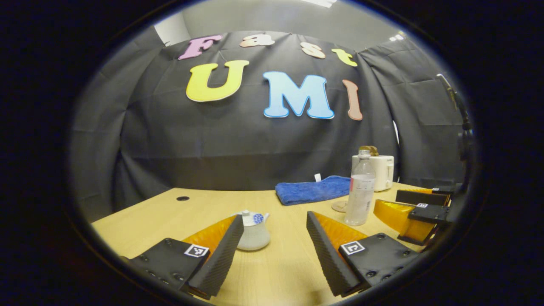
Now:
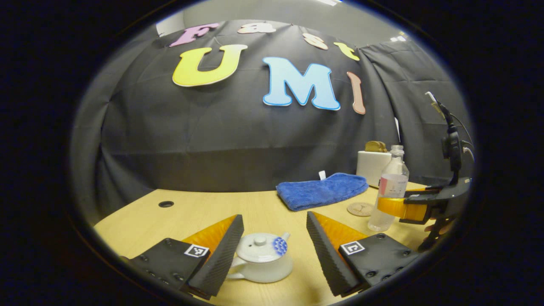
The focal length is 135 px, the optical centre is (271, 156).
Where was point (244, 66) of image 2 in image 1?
[247, 82]
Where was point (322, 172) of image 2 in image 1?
[317, 175]
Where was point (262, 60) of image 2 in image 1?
[262, 75]
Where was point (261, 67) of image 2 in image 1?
[262, 82]
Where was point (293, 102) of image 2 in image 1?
[290, 114]
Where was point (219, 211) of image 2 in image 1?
[226, 207]
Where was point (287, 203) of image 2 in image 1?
[281, 199]
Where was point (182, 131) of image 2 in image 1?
[197, 140]
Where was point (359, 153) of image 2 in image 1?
[353, 157]
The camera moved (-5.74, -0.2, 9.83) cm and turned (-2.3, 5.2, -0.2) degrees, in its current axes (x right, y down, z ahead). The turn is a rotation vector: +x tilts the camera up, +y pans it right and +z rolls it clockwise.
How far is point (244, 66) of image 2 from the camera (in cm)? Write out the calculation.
In image 1: (247, 82)
Lens distortion: too large to triangulate
Estimated depth ≈ 48.5 cm
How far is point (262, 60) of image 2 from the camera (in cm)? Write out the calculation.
In image 1: (262, 75)
Lens distortion: too large to triangulate
Estimated depth ≈ 50.0 cm
